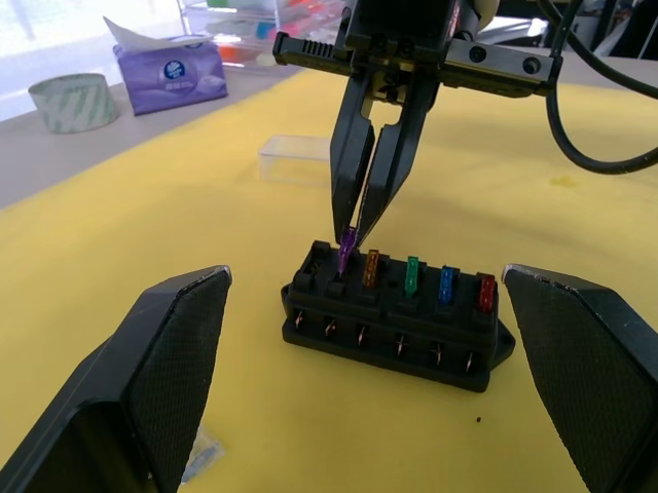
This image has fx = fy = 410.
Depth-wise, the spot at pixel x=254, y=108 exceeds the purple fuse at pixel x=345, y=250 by 26.4cm.
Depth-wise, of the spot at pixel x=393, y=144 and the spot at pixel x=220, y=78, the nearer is the spot at pixel x=393, y=144.
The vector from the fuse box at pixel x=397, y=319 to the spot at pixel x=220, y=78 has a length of 44.0cm.
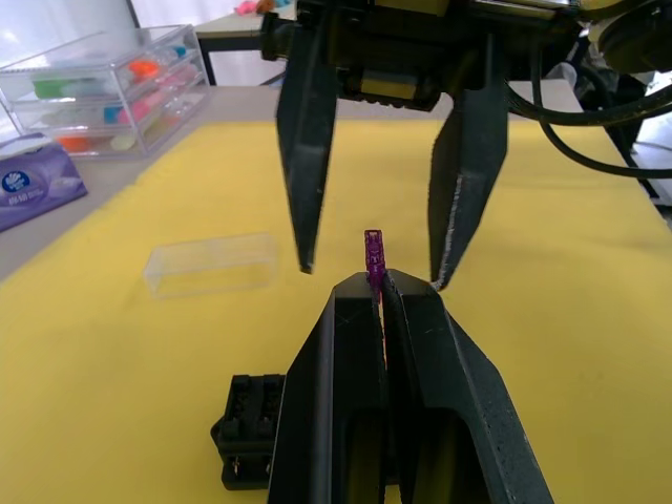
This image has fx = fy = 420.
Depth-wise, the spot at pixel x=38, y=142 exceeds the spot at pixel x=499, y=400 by 38.0cm.
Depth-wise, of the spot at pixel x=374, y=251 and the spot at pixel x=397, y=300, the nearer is the spot at pixel x=397, y=300.
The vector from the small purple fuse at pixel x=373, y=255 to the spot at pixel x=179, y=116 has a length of 63.2cm.
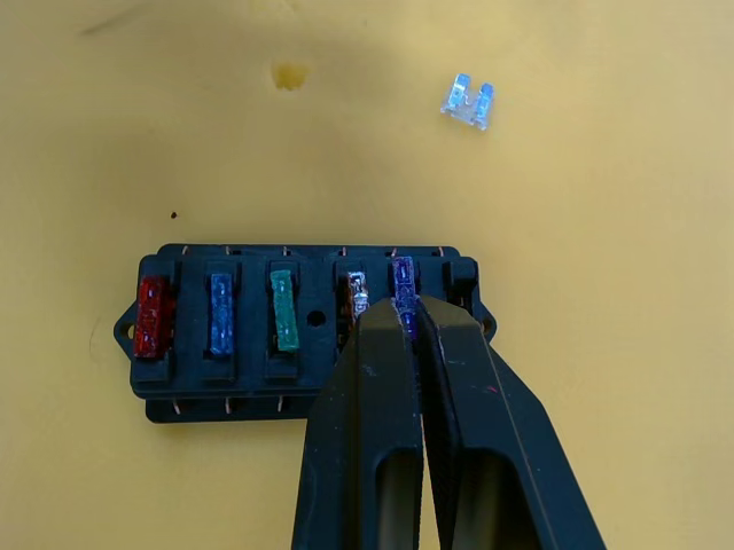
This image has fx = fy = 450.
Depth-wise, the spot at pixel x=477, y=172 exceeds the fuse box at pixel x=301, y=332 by 4.7cm.
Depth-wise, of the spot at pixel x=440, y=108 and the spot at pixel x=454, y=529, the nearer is the spot at pixel x=454, y=529.
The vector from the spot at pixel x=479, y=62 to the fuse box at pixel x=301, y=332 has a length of 12.7cm.
